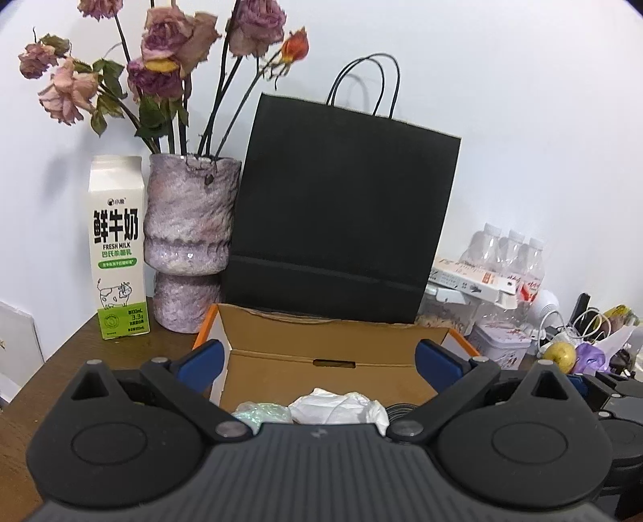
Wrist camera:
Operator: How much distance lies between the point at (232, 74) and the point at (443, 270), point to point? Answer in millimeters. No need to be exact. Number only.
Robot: 361
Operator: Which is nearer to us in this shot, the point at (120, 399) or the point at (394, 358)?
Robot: point at (120, 399)
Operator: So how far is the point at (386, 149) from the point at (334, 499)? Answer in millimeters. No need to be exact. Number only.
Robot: 341
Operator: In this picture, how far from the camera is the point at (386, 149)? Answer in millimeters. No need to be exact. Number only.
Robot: 322
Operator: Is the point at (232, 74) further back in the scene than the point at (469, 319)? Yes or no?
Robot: No
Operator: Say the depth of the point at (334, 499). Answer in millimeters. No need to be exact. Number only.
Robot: 39
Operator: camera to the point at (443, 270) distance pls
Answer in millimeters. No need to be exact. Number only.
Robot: 393
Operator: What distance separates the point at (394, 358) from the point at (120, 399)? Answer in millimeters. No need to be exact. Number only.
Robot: 383
